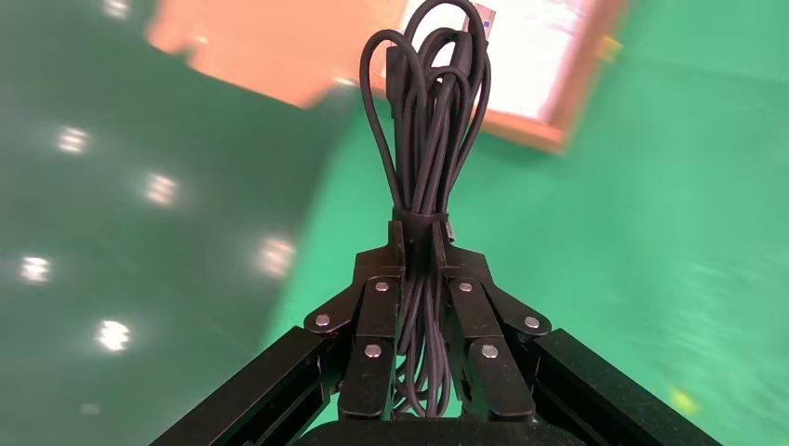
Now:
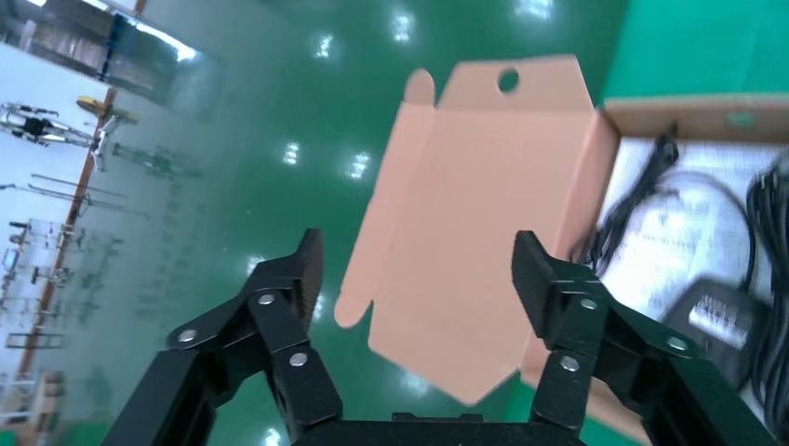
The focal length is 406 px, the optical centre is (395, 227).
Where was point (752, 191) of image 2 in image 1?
out of view
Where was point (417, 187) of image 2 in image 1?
out of view
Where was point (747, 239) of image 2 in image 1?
out of view
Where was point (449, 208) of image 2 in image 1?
out of view
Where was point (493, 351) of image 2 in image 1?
[340, 66]
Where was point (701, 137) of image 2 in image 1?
out of view
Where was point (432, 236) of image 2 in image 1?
out of view
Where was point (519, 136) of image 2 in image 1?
out of view
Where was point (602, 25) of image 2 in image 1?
out of view
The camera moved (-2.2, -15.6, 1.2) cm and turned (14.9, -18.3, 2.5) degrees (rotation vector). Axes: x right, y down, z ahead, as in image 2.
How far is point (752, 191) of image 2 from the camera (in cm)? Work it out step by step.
Same point in image 1: out of view, so can't triangulate
Depth ~ 28.6 cm
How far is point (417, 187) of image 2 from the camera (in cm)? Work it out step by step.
Same point in image 1: out of view, so can't triangulate
Depth ~ 45.2 cm
